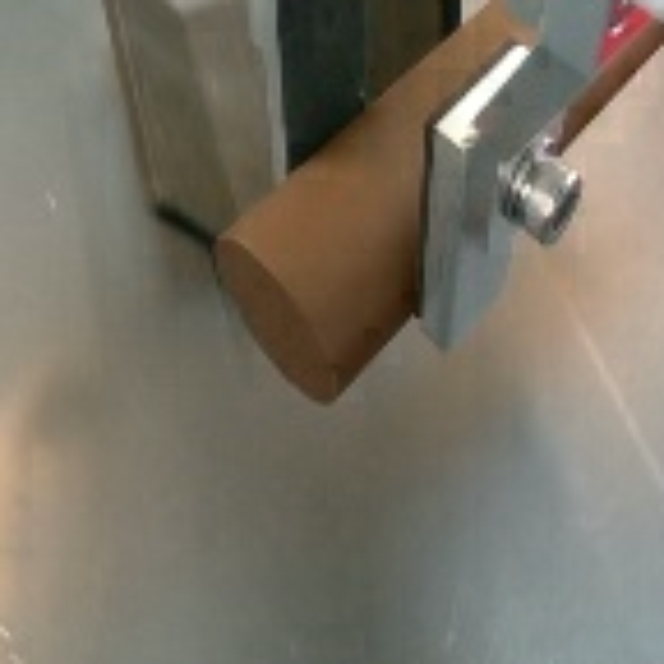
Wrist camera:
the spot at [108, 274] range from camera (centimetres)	26.6
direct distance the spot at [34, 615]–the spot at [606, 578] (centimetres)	16.5
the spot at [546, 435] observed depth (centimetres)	22.6
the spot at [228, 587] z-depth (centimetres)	20.8
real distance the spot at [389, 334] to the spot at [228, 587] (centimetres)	10.2
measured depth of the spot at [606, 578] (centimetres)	20.3
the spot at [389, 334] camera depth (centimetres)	13.3
